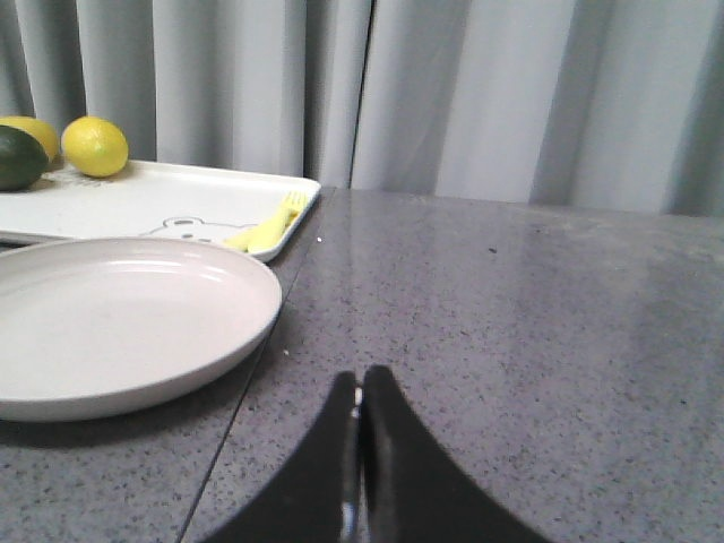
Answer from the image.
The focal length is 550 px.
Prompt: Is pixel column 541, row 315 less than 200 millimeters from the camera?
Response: no

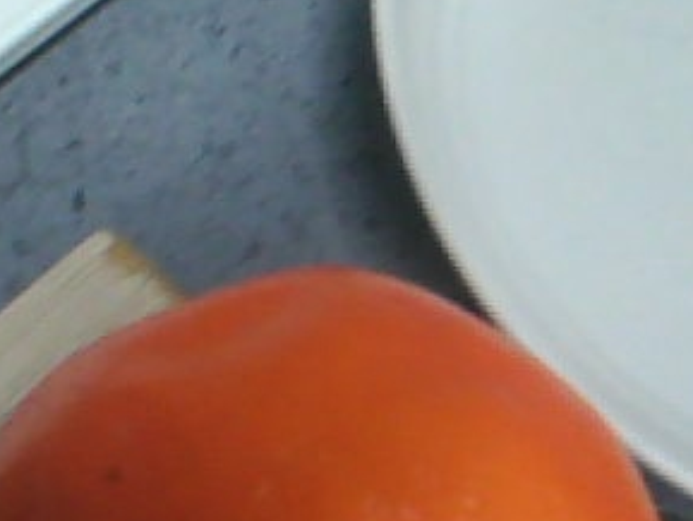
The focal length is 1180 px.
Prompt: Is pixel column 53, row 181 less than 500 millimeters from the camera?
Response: yes

